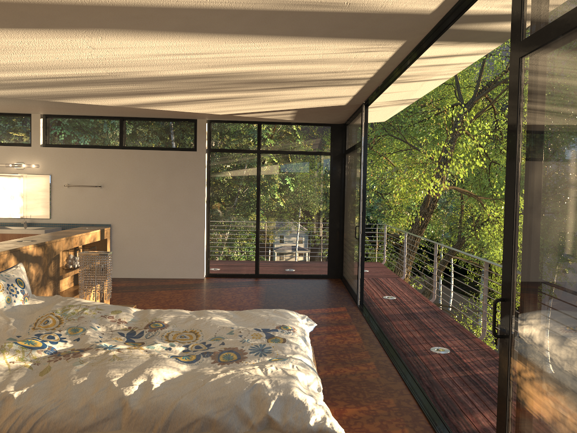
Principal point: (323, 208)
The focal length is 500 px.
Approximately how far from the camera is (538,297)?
183cm

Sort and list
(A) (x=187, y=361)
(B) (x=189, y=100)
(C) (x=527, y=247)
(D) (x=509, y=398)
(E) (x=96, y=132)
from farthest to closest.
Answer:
(E) (x=96, y=132)
(B) (x=189, y=100)
(A) (x=187, y=361)
(D) (x=509, y=398)
(C) (x=527, y=247)

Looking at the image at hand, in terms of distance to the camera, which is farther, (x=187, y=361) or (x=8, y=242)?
(x=8, y=242)

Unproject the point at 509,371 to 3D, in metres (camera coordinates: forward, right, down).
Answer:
(2.05, 0.76, 0.67)

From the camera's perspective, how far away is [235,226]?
25.9 feet

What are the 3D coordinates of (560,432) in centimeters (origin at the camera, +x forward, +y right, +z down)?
(166, 79, 75)

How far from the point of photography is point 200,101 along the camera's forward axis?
4592 mm

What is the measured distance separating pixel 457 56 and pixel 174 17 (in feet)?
8.48

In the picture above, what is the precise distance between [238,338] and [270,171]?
5.29m

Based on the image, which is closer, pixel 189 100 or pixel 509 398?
pixel 509 398

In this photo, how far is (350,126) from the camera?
721 cm

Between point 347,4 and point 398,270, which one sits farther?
point 398,270

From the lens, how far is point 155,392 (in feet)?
6.75

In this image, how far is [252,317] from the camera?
3248 millimetres

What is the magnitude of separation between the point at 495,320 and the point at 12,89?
3.29 m

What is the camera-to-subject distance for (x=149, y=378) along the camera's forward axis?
215 cm

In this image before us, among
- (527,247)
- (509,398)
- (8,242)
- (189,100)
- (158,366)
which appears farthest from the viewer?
(189,100)

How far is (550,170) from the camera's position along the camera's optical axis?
1.76m

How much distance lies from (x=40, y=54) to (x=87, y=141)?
5.40m

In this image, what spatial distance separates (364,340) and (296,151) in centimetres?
392

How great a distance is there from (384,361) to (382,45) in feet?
8.33

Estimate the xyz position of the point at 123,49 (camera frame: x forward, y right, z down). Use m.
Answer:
(2.79, -1.12, -0.89)

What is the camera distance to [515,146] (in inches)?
79.6
